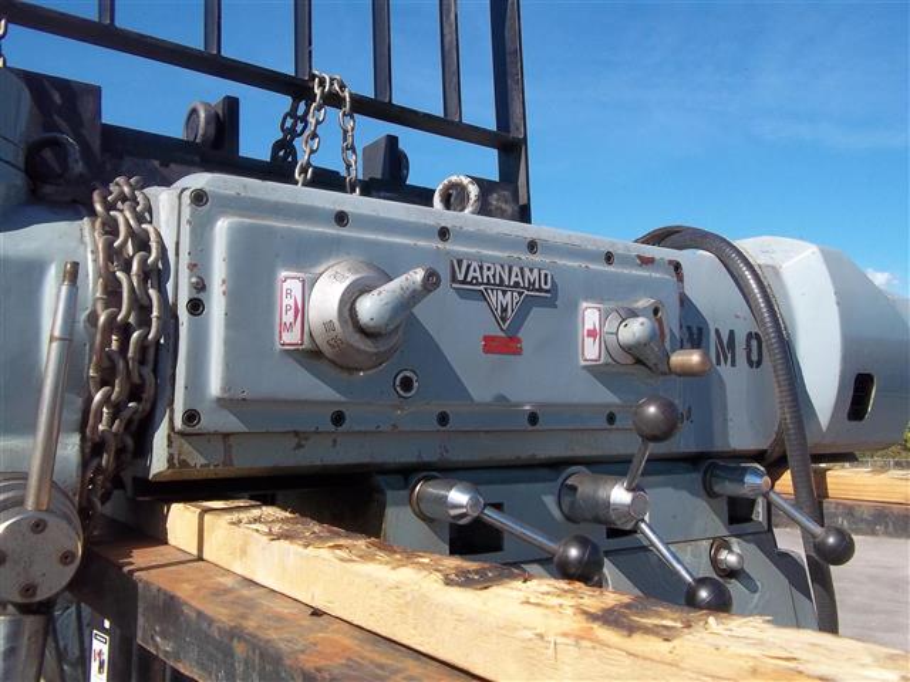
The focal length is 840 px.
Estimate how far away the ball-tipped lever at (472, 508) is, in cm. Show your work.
Opposite edges: (413, 487), (603, 568)
Actual size ≈ 20.5 cm
Size in the image = √((603 - 413)² + (568 - 487)²) = 207 px
Distance = focal length · actual size / size in the image = 840 · 20.5 / 207 = 83.2 cm
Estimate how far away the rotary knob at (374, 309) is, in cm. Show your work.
Opposite edges: (311, 288), (438, 288)
Actual size ≈ 11.8 cm
Size in the image = 438 - 311 = 127 px
Distance = focal length · actual size / size in the image = 840 · 11.8 / 127 = 78.0 cm
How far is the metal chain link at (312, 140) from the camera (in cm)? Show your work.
Opposite edges: (320, 72), (303, 186)
Actual size ≈ 25.5 cm
Size in the image = √((320 - 303)² + (186 - 72)²) = 115 px
Distance = focal length · actual size / size in the image = 840 · 25.5 / 115 = 186.3 cm
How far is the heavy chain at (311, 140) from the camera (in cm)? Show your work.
Opposite edges: (321, 72), (305, 186)
Actual size ≈ 25.4 cm
Size in the image = √((321 - 305)² + (186 - 72)²) = 115 px
Distance = focal length · actual size / size in the image = 840 · 25.4 / 115 = 185.5 cm
